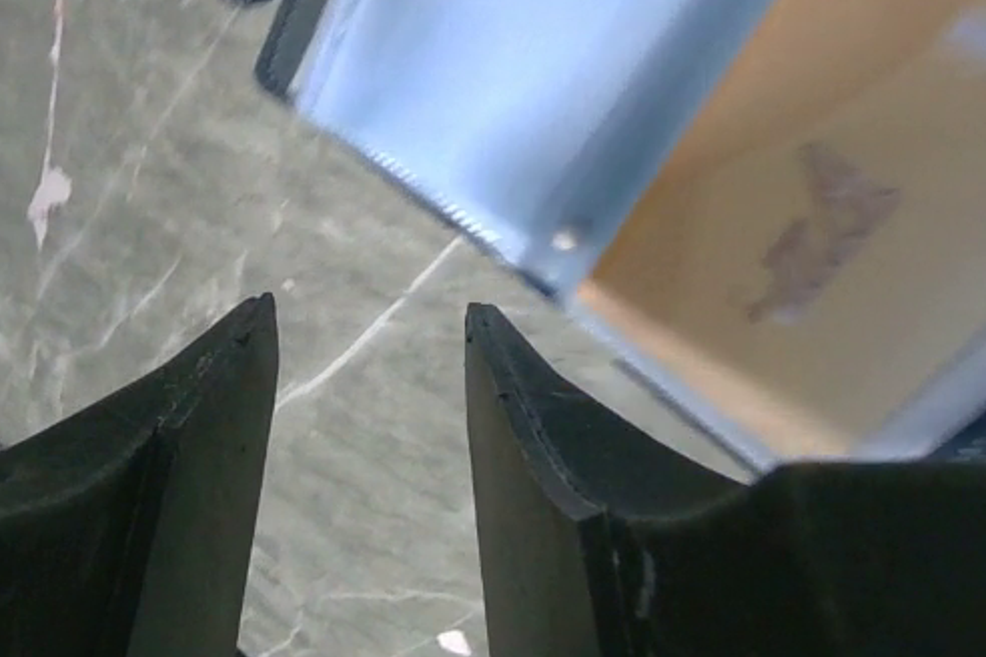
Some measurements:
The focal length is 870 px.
The arm's lateral step to align the jaws with the tan credit card is 8.8cm right.
Looking down the gripper's axis, the fingertips are behind the tan credit card by 1.4cm.
